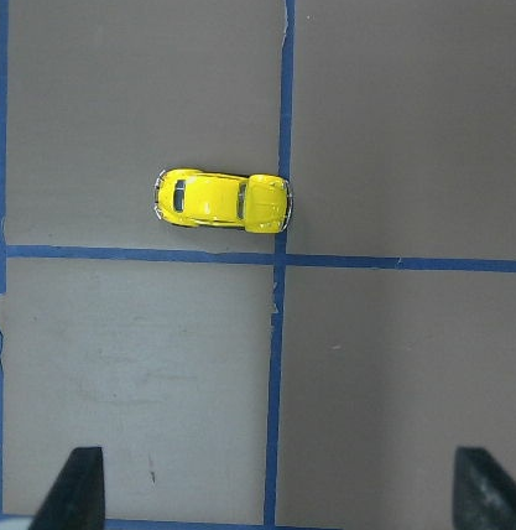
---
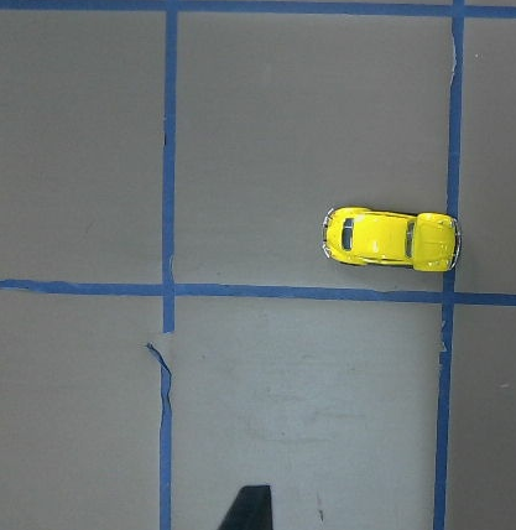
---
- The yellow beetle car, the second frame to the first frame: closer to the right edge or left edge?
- left edge
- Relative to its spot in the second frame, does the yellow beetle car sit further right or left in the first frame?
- left
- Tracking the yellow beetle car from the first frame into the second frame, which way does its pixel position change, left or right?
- right
